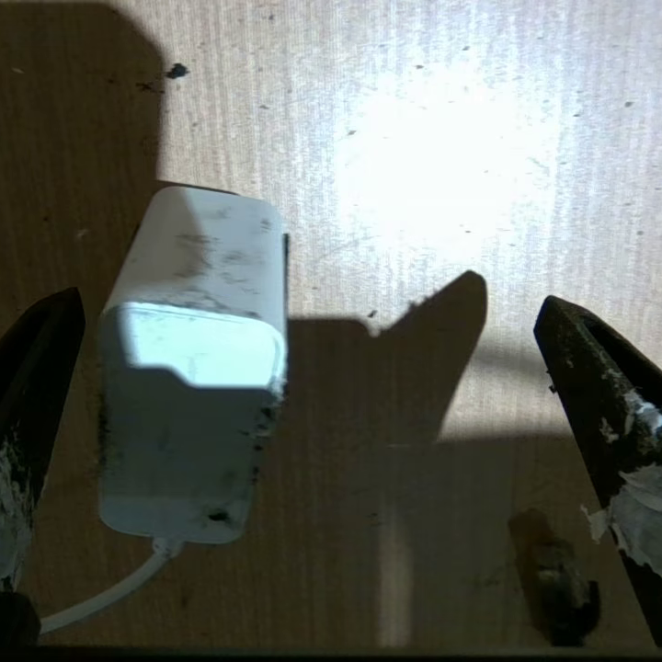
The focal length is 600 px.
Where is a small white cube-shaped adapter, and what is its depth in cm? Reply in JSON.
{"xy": [212, 416], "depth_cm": 10.0}
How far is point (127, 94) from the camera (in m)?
0.140
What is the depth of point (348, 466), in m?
0.167
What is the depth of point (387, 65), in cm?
13.8
